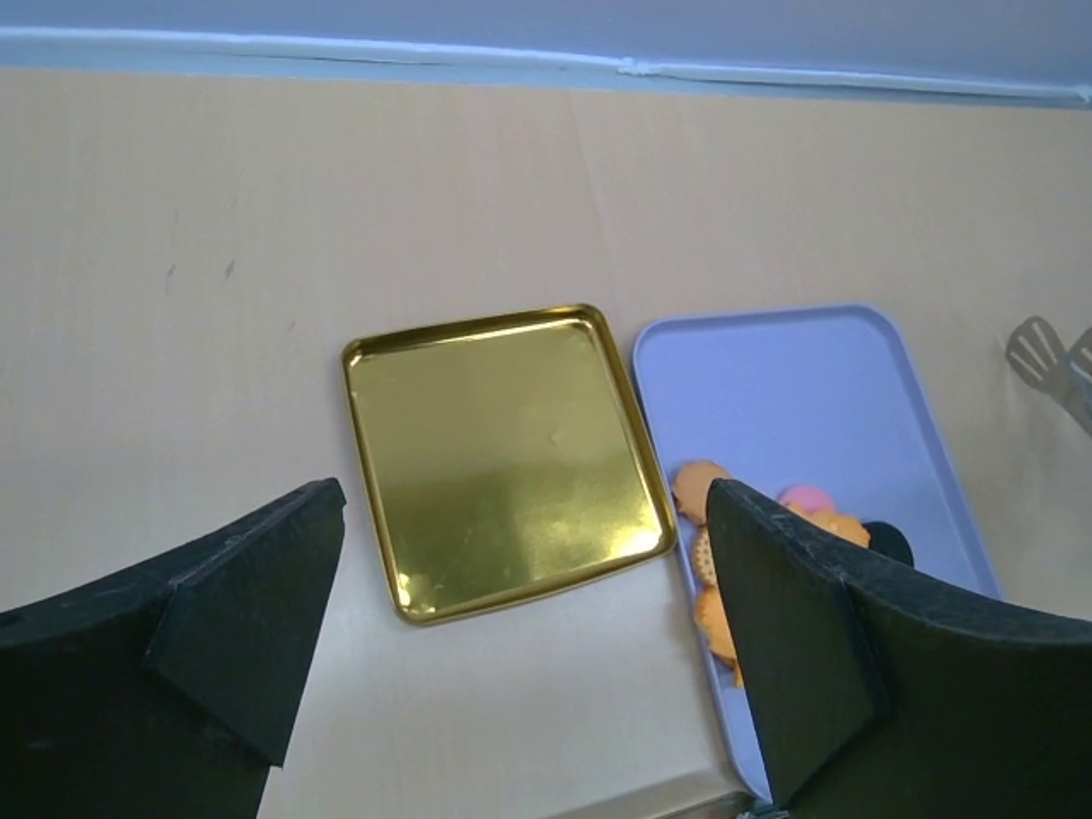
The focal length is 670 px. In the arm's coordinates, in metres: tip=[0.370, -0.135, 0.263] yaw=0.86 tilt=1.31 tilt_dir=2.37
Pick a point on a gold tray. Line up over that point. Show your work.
Gold tray: at (514, 482)
Spot straight below the gripper: (448, 619)
Error right in the picture ≈ 0.035 m
Error up in the picture ≈ 0.083 m
Picture right, in the arm's axes = (cos(yaw), sin(yaw)) = (cos(0.86), sin(0.86)) = (0.652, 0.758)
Picture up, in the arm's axes = (-sin(yaw), cos(yaw)) = (-0.758, 0.652)
Move = error right · picture right + error up · picture up = 0.035 · (0.652, 0.758) + 0.083 · (-0.758, 0.652) = (-0.040, 0.081) m
Target = tip + move = (0.370, -0.135) + (-0.040, 0.081) = (0.330, -0.054) m
Distance to move = √((-0.040)² + 0.081²) = 0.090 m
Lined up already (within 0.02 m)? 0.090 ≥ 0.02, so no
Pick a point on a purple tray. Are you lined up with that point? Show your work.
Purple tray: at (794, 396)
Spot straight below the gripper: (448, 619)
Error right in the picture ≈ 0.234 m
Error up in the picture ≈ 0.158 m
Picture right, in the arm's axes = (cos(yaw), sin(yaw)) = (cos(0.86), sin(0.86)) = (0.652, 0.758)
Picture up, in the arm's axes = (-sin(yaw), cos(yaw)) = (-0.758, 0.652)
Move = error right · picture right + error up · picture up = 0.234 · (0.652, 0.758) + 0.158 · (-0.758, 0.652) = (0.033, 0.280) m
Target = tip + move = (0.370, -0.135) + (0.033, 0.280) = (0.403, 0.145) m
Distance to move = √(0.033² + 0.280²) = 0.282 m
Lined up (within 0.02 m)? 0.282 ≥ 0.02, so no
